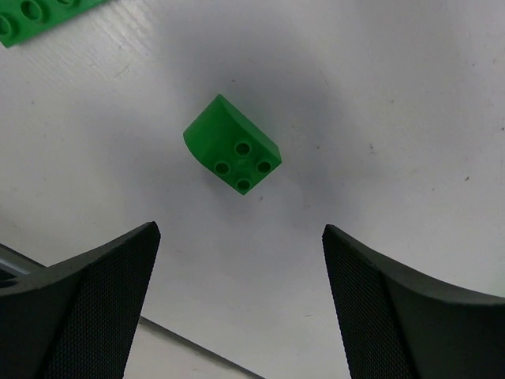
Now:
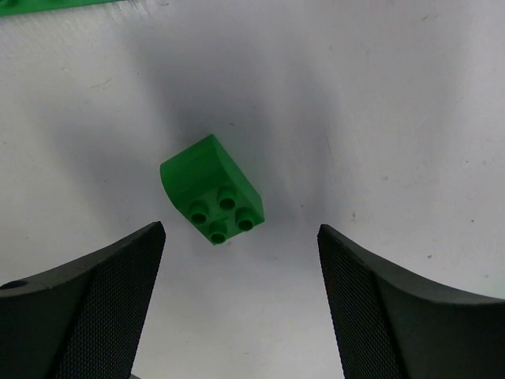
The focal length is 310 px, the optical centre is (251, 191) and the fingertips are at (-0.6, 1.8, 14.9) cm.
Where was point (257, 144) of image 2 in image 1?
[261, 95]
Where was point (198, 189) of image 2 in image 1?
[217, 145]
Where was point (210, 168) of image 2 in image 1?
[224, 125]
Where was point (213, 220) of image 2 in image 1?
[236, 170]
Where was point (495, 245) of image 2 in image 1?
out of view
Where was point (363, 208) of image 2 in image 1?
[378, 138]
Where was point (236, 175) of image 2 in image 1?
[248, 127]
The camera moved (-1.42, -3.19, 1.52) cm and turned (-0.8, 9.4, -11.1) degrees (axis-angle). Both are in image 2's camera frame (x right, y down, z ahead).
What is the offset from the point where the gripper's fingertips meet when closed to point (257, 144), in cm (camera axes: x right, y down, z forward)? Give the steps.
In image 1: (261, 95)
Lens distortion: small
Corrected for the turn = (261, 95) rotated by (0.8, -9.4, 11.1) degrees = (229, 89)
Shift in y = 89 - 144 = -55 px
Pixels from centre = 89 - 191 = -102 px
Depth = (focal length * move down - pixels from centre * move ahead) / shift = (310 * (-3.19) - (-102) * 1.52) / (-55) = (-988.9 - (-155.04)) / (-55) = -833.86 / (-55) = 15.2 cm
Right of the camera = (x - centre x) * depth / focal length = (257 - 251) * 15.2 / 310 = 0.3 cm
Down from the camera = (y - centre y) * depth / focal length = (144 - 191) * 15.2 / 310 = -2.3 cm
Offset = (right, down, depth) - fingertips = (0.3, -2.3, 15.2) - (-0.6, 1.8, 14.9) = (0.9, -4.1, 0.3) cm
Between the fingers? no
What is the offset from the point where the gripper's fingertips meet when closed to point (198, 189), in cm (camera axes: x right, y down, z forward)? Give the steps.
In image 1: (217, 145)
Lens distortion: small
Corrected for the turn = (217, 145) rotated by (0.8, -9.4, 11.1) degrees = (175, 128)
Shift in y = 128 - 189 = -61 px
Pixels from centre = 128 - 191 = -63 px
Depth = (focal length * move down - pixels from centre * move ahead) / shift = (310 * (-3.19) - (-63) * 1.52) / (-61) = (-988.9 - (-95.76)) / (-61) = -893.14 / (-61) = 14.6 cm
Right of the camera = (x - centre x) * depth / focal length = (198 - 251) * 14.6 / 310 = -2.5 cm
Down from the camera = (y - centre y) * depth / focal length = (189 - 191) * 14.6 / 310 = -0.1 cm
Offset = (right, down, depth) - fingertips = (-2.5, -0.1, 14.6) - (-0.6, 1.8, 14.9) = (-1.9, -1.9, -0.3) cm
Between the fingers? maybe
